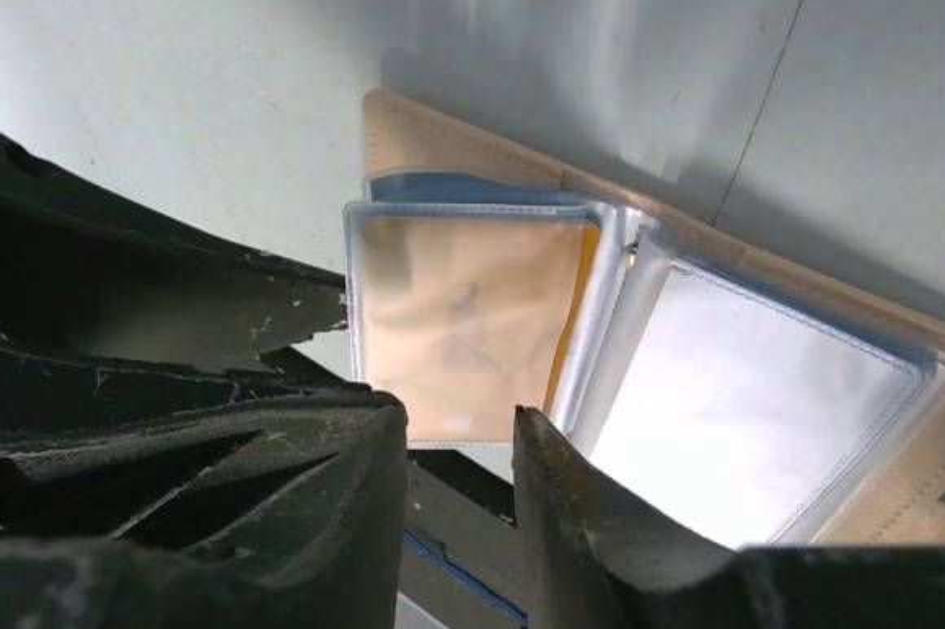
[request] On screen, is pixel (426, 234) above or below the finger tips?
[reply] Above.
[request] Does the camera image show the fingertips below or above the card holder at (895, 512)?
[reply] Above.
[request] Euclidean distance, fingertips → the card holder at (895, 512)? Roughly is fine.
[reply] About 10 cm.
